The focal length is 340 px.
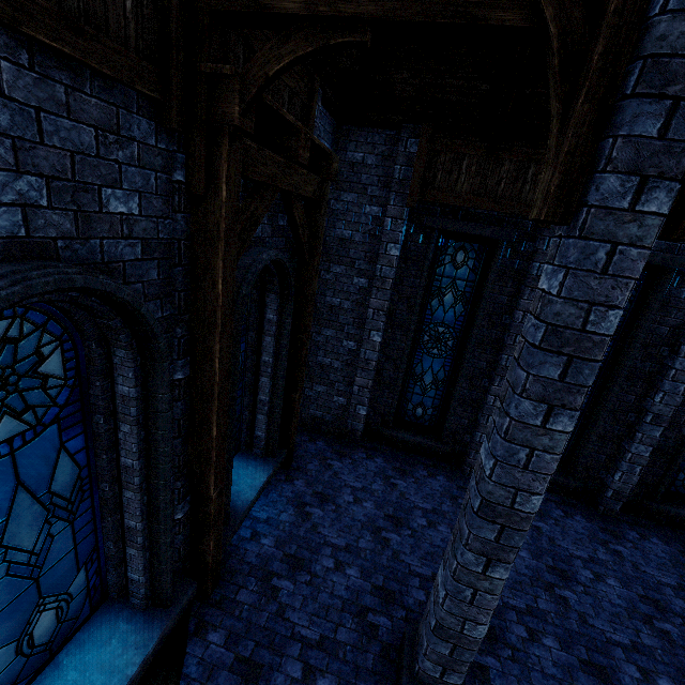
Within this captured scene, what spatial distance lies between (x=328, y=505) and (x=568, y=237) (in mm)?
6175

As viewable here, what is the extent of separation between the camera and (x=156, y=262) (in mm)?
3053

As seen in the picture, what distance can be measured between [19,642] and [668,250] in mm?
10387

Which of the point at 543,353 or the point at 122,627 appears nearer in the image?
the point at 543,353

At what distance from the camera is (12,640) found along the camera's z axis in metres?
2.96

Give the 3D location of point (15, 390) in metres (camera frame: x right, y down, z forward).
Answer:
(-2.42, 0.35, 2.53)

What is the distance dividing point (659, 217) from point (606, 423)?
691 centimetres

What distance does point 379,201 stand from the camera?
23.1 feet

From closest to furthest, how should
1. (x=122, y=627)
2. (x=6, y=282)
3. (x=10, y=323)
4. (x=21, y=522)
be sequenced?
(x=6, y=282) → (x=10, y=323) → (x=21, y=522) → (x=122, y=627)

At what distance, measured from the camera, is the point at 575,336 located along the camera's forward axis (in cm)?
249

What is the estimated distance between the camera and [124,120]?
246cm

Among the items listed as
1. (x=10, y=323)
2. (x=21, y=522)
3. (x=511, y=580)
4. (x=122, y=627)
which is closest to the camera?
(x=10, y=323)

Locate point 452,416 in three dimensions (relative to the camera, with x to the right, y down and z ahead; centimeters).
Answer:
(261, 177, 814)

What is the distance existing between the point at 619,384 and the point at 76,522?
9.11m

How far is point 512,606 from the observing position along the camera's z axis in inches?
214

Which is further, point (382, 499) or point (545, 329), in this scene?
point (382, 499)

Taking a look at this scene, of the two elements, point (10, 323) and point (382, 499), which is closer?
point (10, 323)

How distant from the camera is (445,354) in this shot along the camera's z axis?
808 centimetres

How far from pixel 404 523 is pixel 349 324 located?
4273mm

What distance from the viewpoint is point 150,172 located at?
9.09 feet

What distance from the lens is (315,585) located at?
17.2ft

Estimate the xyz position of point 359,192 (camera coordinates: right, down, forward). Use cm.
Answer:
(34, -312, 710)

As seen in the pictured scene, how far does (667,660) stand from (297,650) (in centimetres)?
543
